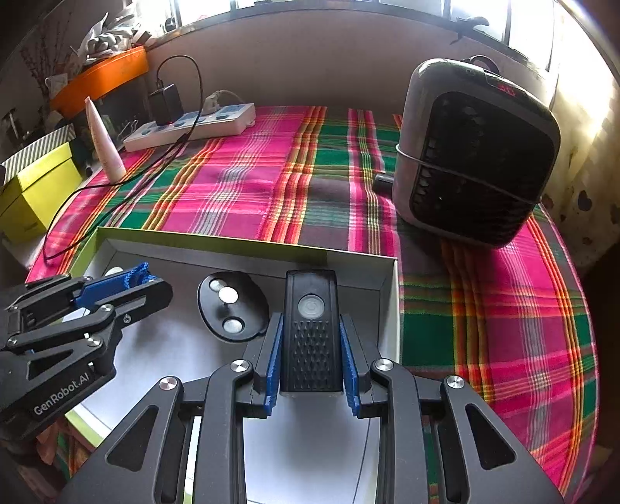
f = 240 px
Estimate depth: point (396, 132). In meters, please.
Point (396, 132) sits about 0.288 meters away.
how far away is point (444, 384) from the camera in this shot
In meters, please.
I'd say 0.064 meters.
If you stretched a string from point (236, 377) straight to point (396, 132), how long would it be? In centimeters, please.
It comes to 34.4 centimeters.
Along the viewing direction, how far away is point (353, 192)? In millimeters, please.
Roughly 200 millimeters from the viewpoint.
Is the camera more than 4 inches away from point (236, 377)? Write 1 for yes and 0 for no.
0
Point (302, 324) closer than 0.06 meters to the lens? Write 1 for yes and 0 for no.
0
